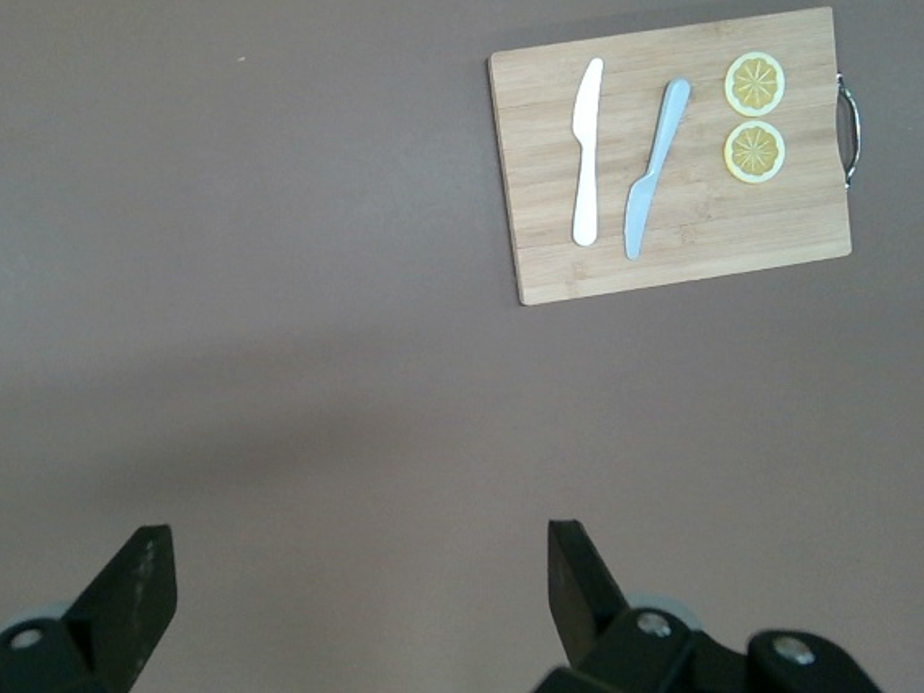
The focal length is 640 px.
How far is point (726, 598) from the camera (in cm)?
65.1
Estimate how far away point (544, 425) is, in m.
0.628
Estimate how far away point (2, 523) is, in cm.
61.5
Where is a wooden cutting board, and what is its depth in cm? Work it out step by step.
Pixel: (715, 225)
Endpoints: (505, 179), (836, 133)
Apparent size = sqrt((836 - 505)^2 + (179 - 133)^2) = 334 px
Real size ≈ 32.7 cm
Depth = focal length * real size / apparent size = 640 * 32.7 / 334 = 62.7 cm
